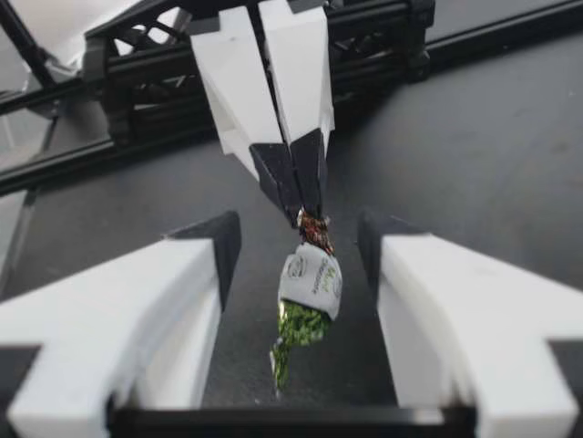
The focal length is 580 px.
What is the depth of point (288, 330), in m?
0.176
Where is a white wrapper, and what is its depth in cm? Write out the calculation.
Position in the image: (311, 282)
Endpoints: (283, 267), (341, 289)
Size in pixels = sqrt((341 - 283)^2 + (289 - 267)^2) = 62 px
Real size: about 1.9 cm
Depth = focal length * real size / size in pixels = 580 * 1.9 / 62 = 17.8 cm
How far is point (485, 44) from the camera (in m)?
0.588
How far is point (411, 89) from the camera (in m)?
0.578
